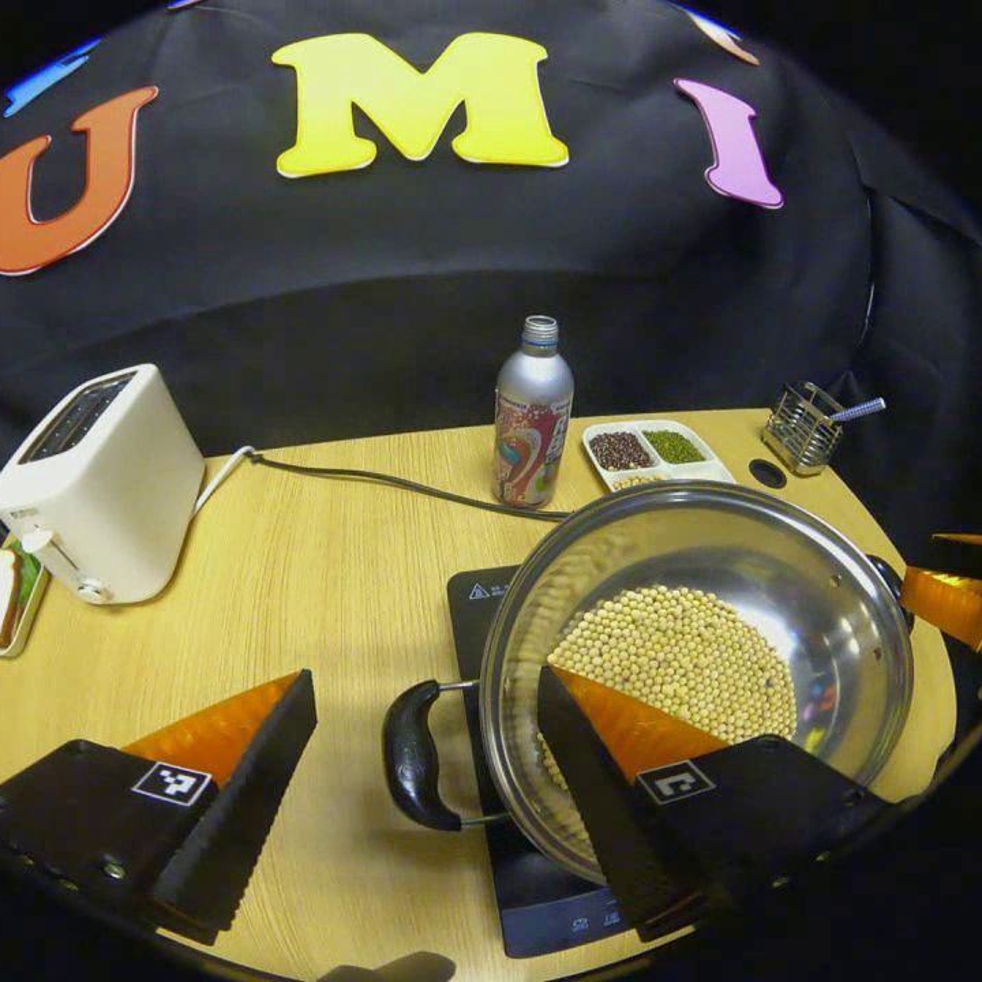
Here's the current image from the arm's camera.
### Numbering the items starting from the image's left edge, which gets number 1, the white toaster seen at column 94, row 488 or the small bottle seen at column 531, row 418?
the white toaster

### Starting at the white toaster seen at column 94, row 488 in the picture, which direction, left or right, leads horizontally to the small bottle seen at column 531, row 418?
right

